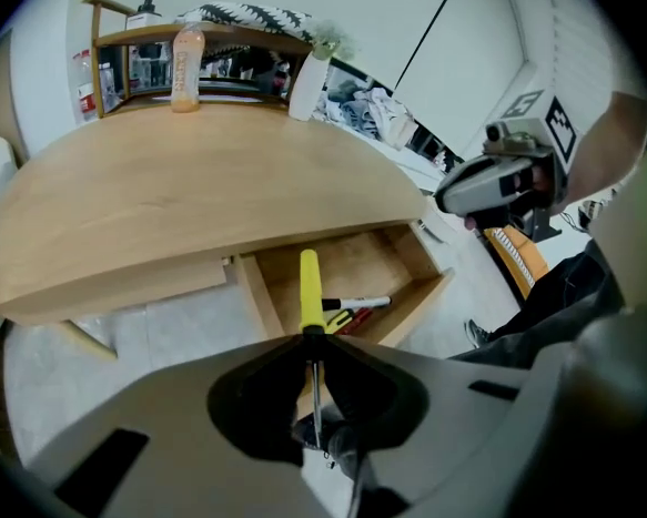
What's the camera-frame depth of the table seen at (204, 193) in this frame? 0.132 m
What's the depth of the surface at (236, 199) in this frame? 0.143 m
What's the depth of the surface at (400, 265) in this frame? 0.362 m
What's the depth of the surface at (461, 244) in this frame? 1.625 m
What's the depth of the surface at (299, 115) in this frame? 0.382 m
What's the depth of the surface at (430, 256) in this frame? 0.318 m
